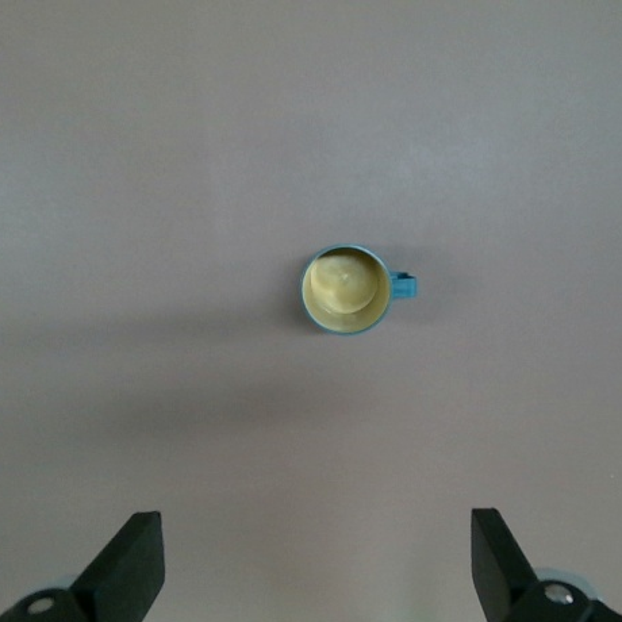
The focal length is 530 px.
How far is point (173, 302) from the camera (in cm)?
55.8
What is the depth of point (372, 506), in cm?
60.9
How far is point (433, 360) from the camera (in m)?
0.579
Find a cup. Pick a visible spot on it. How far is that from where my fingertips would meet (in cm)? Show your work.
Where the fingertips would meet: pixel (317, 517), depth: about 16.4 cm
Cup: pixel (350, 290), depth: about 55.0 cm
Forward = object depth - fingertip depth = 55.0 - 16.4 = 38.6 cm
Right of the fingertips: about 0.9 cm
Down from the fingertips: about -9.8 cm
Distance = sqrt(forward^2 + right^2 + down^2) = sqrt(38.6^2 + 0.9^2 + (-9.8)^2) = 39.8 cm
